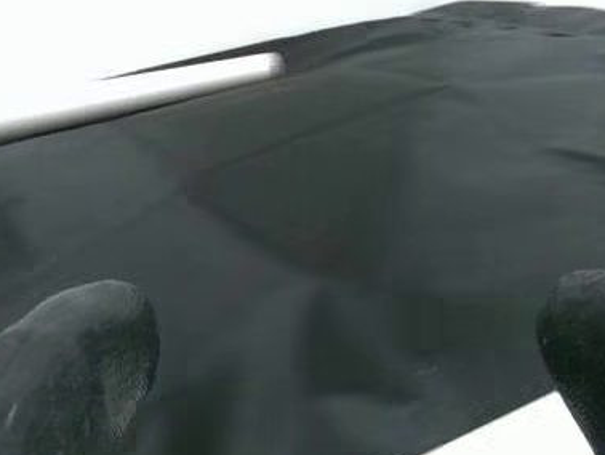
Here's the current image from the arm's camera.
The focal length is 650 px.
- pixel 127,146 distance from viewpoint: 44 cm.
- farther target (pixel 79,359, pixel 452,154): Pixel 452,154.
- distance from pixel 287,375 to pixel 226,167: 20 cm.
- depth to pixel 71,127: 52 cm.
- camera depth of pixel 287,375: 21 cm.
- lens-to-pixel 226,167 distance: 39 cm.
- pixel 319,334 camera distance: 23 cm.
